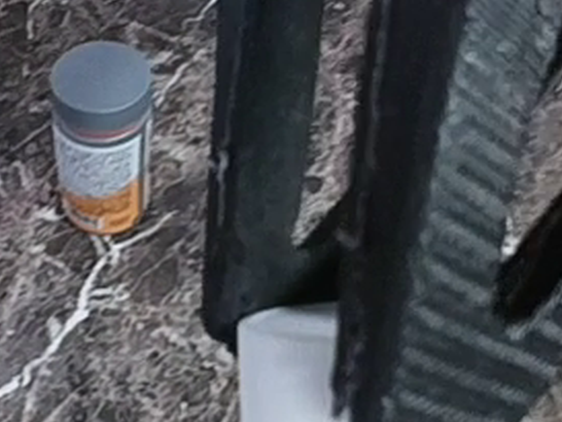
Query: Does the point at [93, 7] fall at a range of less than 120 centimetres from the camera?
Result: yes
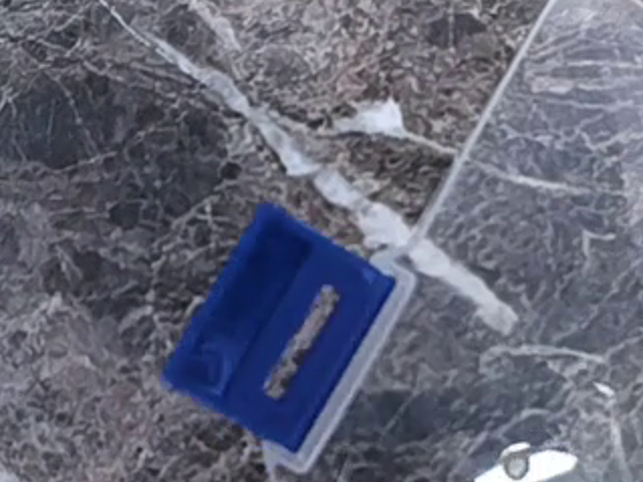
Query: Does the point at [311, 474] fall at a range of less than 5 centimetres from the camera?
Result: no
